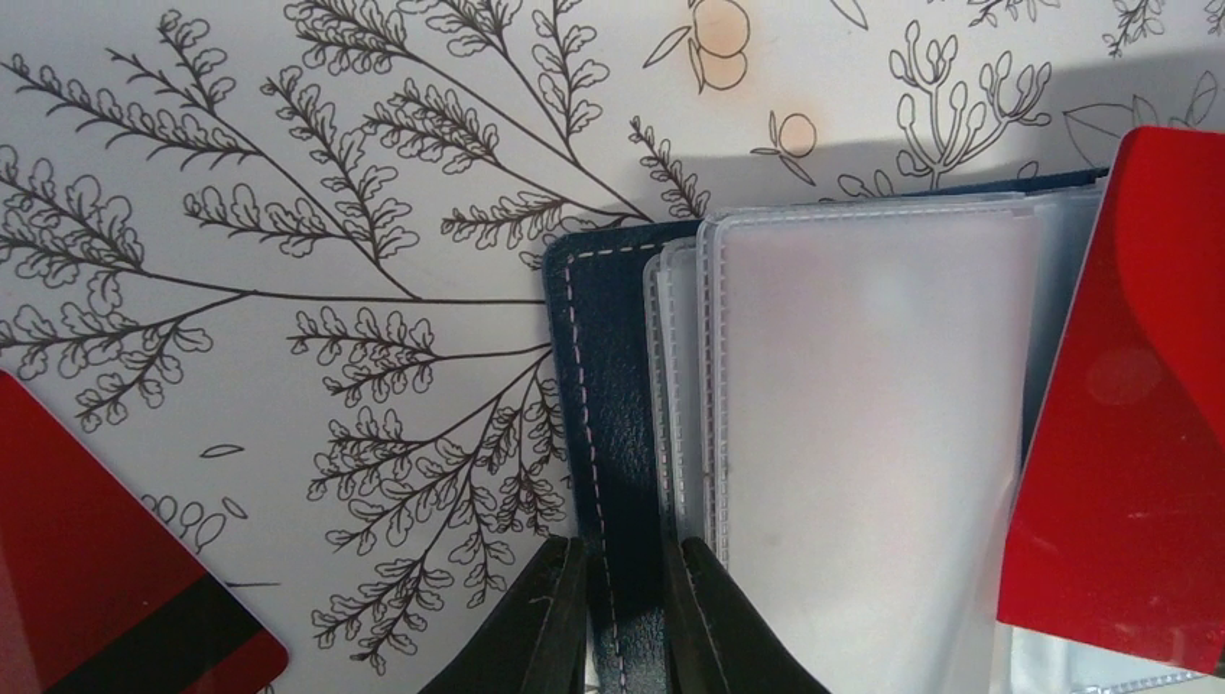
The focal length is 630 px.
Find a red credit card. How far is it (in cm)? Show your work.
Position in the image: (1115, 534)
Edge pixels: (1111, 172), (1111, 648)
Size in the image = 648 - 172 = 476 px
Physical size ≈ 7.7 cm
Distance = focal length × physical size / size in the image = 630 × 7.7 / 476 = 10.2 cm
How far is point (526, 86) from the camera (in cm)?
8.7
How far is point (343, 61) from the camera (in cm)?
8.0
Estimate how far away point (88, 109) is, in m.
0.073
